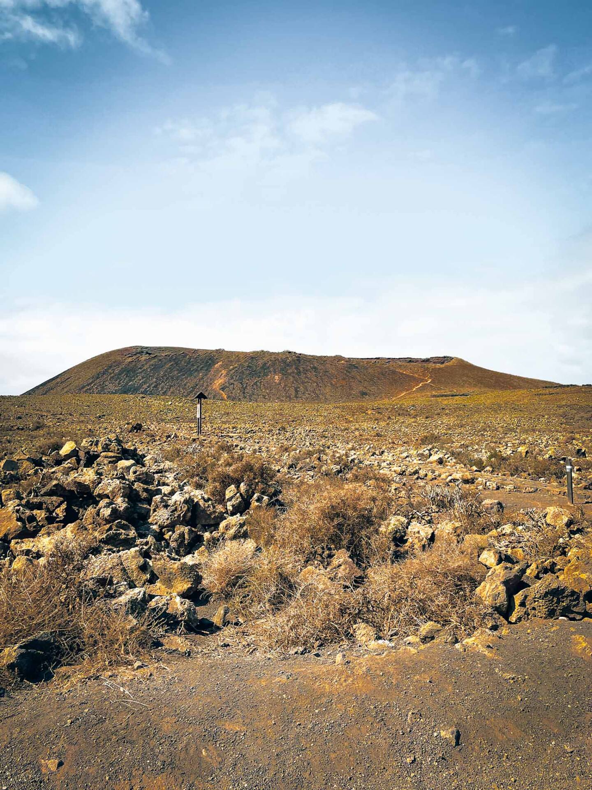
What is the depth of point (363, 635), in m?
4.090
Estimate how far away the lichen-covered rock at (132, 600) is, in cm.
412.9
